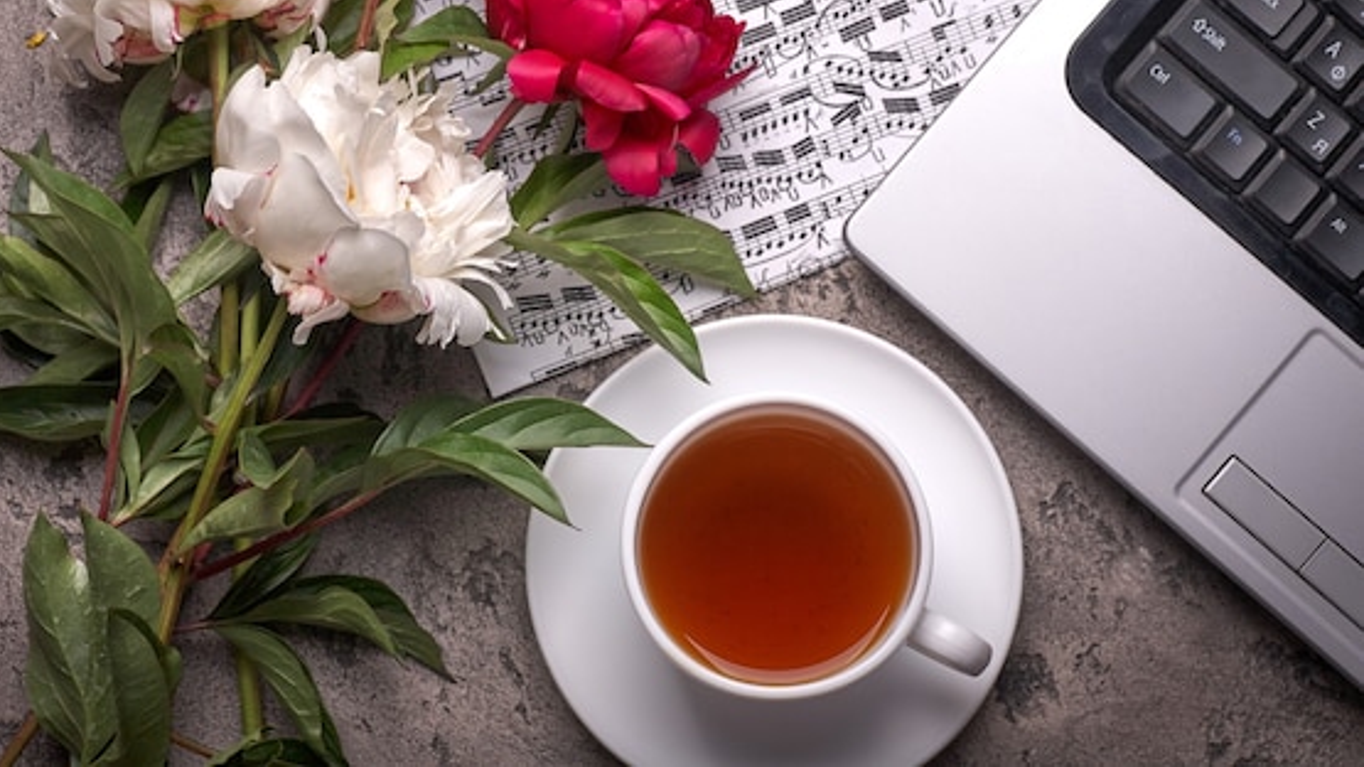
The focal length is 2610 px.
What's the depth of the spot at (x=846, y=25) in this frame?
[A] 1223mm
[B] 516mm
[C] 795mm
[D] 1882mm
C

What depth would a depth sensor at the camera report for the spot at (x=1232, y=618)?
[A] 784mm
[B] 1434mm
A

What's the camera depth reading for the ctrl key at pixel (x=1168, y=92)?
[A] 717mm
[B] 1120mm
A

